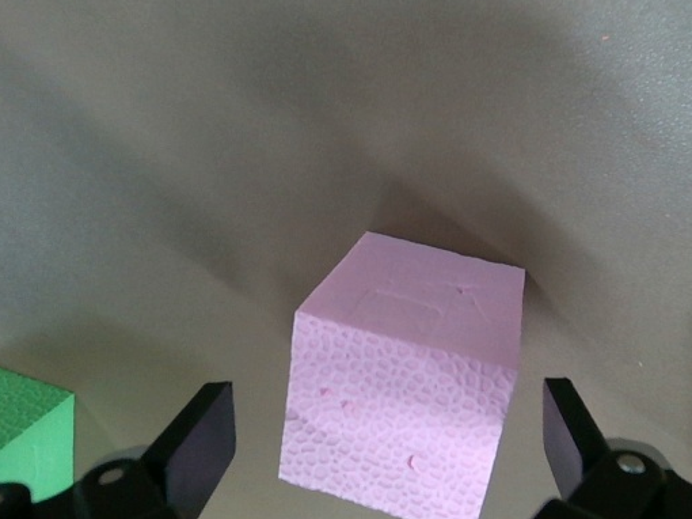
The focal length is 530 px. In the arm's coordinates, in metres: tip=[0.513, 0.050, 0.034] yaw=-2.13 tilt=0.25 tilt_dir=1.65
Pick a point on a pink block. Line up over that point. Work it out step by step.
Pink block: pixel (407, 344)
Going straight down, the gripper lands at: (389, 389)
Error right in the picture: about 0.011 m
Error up in the picture: about 0.031 m
Picture right, in the arm's axes = (cos(yaw), sin(yaw)) = (cos(-2.13), sin(-2.13)) = (-0.531, -0.848)
Picture up, in the arm's axes = (-sin(yaw), cos(yaw)) = (0.848, -0.531)
Move = error right * picture right + error up * picture up = 0.011 * (-0.531, -0.848) + 0.031 * (0.848, -0.531) = (0.020, -0.026) m
Target = tip + move = (0.513, 0.050) + (0.020, -0.026) = (0.533, 0.024) m
Distance to move = sqrt(0.020^2 + (-0.026)^2) = 0.033 m
Lined up before moving (within 0.02 m)? 0.033 >= 0.02, so no
